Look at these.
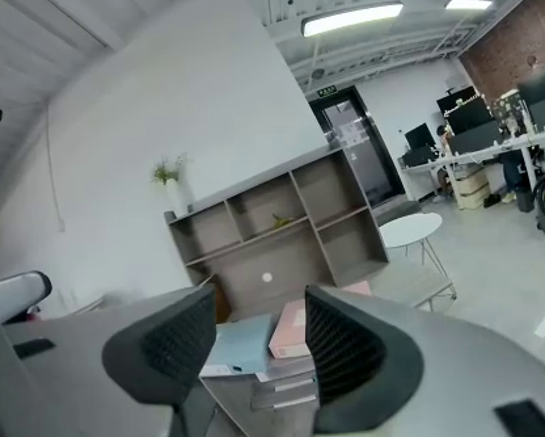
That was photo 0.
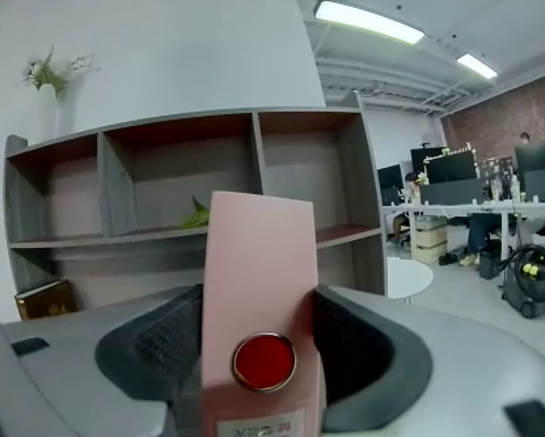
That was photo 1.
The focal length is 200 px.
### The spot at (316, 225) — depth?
53.6 cm

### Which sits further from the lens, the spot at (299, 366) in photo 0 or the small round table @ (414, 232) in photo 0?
the small round table @ (414, 232) in photo 0

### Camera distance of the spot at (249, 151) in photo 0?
97.1 cm

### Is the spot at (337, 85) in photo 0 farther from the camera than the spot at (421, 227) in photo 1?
yes

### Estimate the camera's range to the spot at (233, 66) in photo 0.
92.6 cm

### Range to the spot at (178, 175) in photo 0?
100.8 cm

